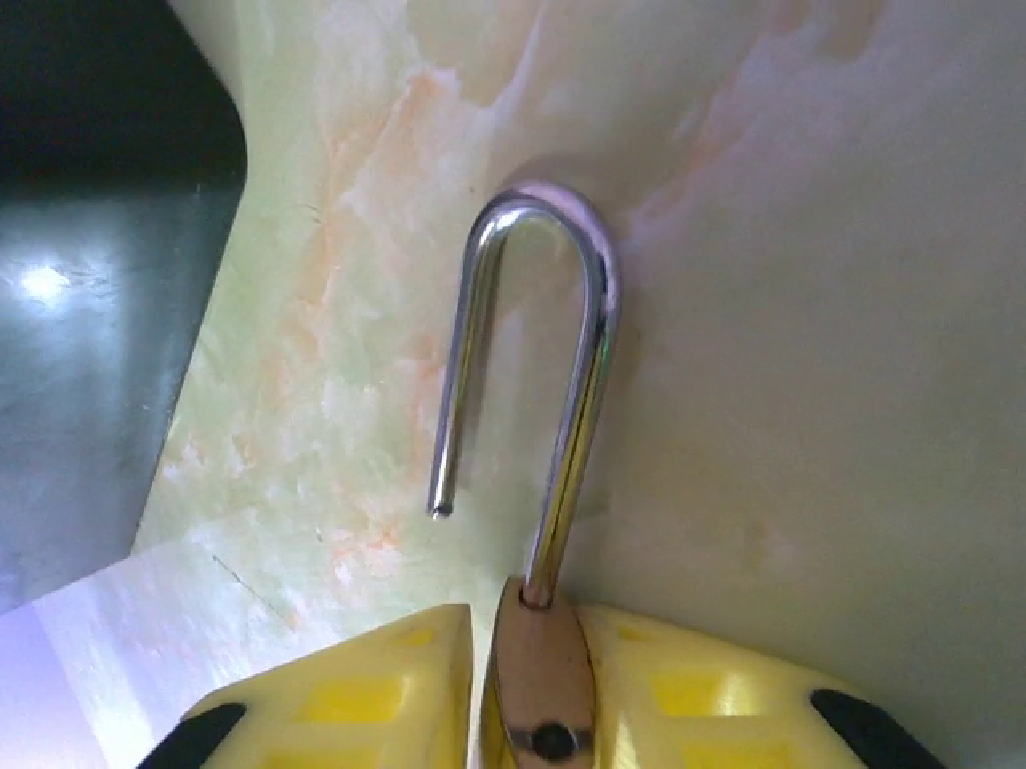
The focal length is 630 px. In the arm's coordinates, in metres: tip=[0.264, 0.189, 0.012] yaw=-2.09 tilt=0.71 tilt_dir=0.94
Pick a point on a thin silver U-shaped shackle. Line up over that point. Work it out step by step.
Thin silver U-shaped shackle: at (585, 402)
Spot straight below the gripper: (548, 613)
Error right in the picture ≈ 0.008 m
Error up in the picture ≈ 0.038 m
Picture right, in the arm's axes = (cos(yaw), sin(yaw)) = (cos(-2.09), sin(-2.09)) = (-0.496, -0.868)
Picture up, in the arm's axes = (-sin(yaw), cos(yaw)) = (0.868, -0.496)
Move = error right * picture right + error up * picture up = 0.008 * (-0.496, -0.868) + 0.038 * (0.868, -0.496) = (0.029, -0.026) m
New position = tip + move = (0.264, 0.189) + (0.029, -0.026) = (0.293, 0.163) m
Length of the move = sqrt(0.029^2 + (-0.026)^2) = 0.039 m
Already lined up (within 0.02 m)? 0.039 >= 0.02, so no
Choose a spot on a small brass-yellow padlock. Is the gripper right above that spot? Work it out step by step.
Small brass-yellow padlock: at (537, 705)
Spot straight below the gripper: (548, 613)
Error right in the picture ≈ 0.013 m
Error up in the picture ≈ 0.005 m (measured parallel to the ground, though from here the point appears below the landing spot)
Picture right, in the arm's axes = (cos(yaw), sin(yaw)) = (cos(-2.09), sin(-2.09)) = (-0.496, -0.868)
Picture up, in the arm's axes = (-sin(yaw), cos(yaw)) = (0.868, -0.496)
Move = error right * picture right + error up * picture up = 0.013 * (-0.496, -0.868) + 0.005 * (0.868, -0.496) = (-0.002, -0.014) m
New position = tip + move = (0.264, 0.189) + (-0.002, -0.014) = (0.262, 0.175) m
Length of the move = sqrt((-0.002)^2 + (-0.014)^2) = 0.014 m
Lined up (within 0.02 m)? 0.014 < 0.02, so yes
